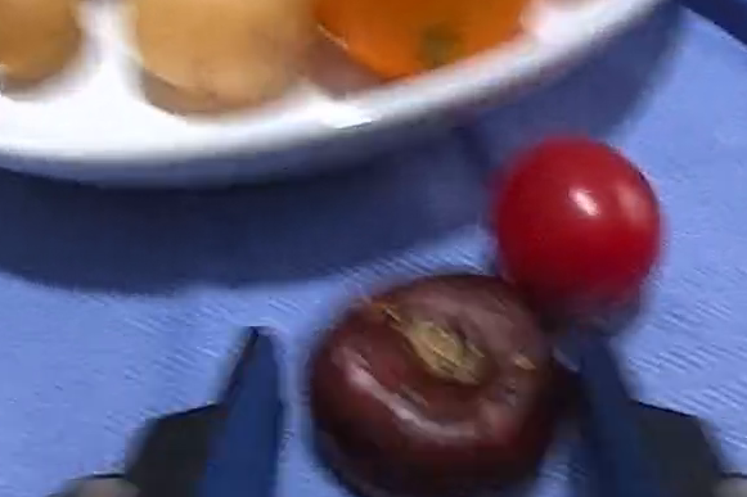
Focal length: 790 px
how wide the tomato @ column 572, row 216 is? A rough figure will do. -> Around 0.03 m.
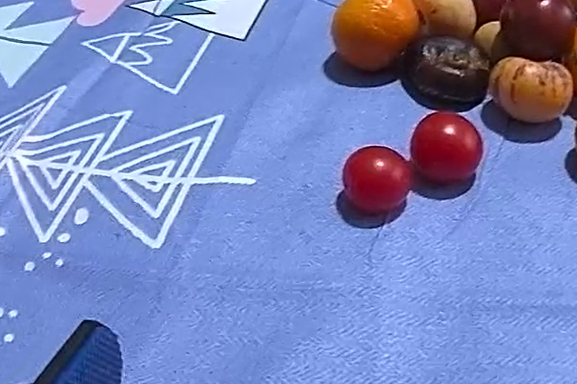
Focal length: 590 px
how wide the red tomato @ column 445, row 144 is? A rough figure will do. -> Around 0.03 m.
